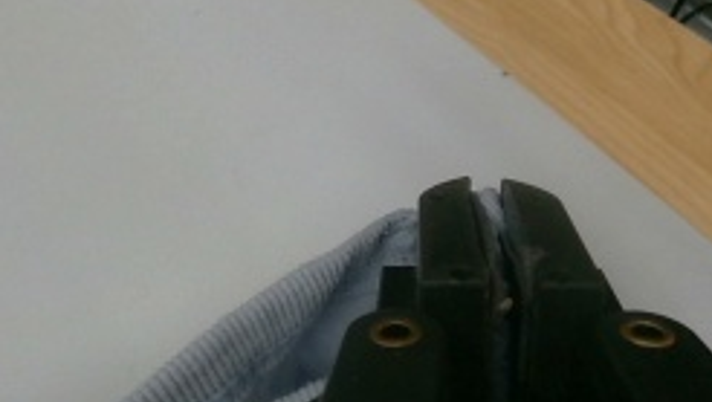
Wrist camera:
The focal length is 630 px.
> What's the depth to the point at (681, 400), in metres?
Its depth is about 0.058 m.
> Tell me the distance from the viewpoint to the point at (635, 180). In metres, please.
0.227 m, roughly.
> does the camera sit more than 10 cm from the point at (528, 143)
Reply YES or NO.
YES
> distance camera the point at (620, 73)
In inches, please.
Its depth is about 10.9 in.
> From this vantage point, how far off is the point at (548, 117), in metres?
Estimated at 0.246 m.
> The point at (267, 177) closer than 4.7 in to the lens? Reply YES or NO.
NO
